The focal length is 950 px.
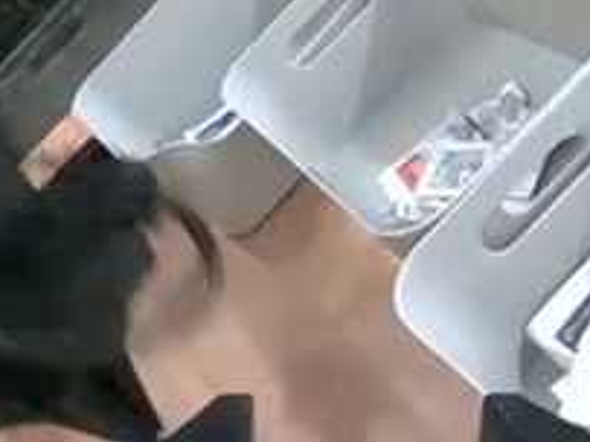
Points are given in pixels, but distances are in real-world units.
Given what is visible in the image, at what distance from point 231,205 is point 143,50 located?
14.0 centimetres

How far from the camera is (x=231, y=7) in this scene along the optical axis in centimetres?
61.2

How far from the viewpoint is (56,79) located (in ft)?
10.66

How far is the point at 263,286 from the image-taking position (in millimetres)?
496

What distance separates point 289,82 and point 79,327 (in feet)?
0.65

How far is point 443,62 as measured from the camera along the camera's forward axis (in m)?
0.51

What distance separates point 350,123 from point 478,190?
19.4cm

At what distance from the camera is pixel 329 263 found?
18.67 inches

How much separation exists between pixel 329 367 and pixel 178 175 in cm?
14.2

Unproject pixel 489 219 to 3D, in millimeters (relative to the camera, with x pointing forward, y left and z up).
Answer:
(329, -67, 0)

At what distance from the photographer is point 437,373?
391 mm

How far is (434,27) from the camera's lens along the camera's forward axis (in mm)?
506

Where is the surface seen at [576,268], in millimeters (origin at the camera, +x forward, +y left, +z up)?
(350, -104, -18)

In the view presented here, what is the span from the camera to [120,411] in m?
0.42

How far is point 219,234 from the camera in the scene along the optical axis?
1.801 feet

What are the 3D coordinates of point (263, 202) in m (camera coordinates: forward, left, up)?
(0.521, 0.018, 0.010)
